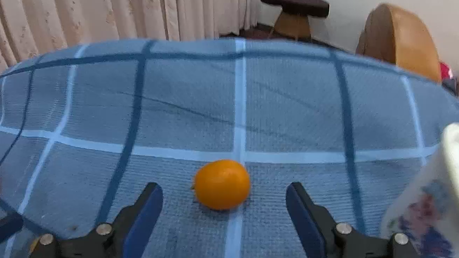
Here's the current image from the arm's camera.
Would a ruler show the small orange fruit at pixel (221, 185) as wider than 60 mm? Reply YES or NO. Answer: NO
farther from camera: the small orange fruit at pixel (221, 185) or the dark stool at pixel (292, 22)? Answer: The dark stool
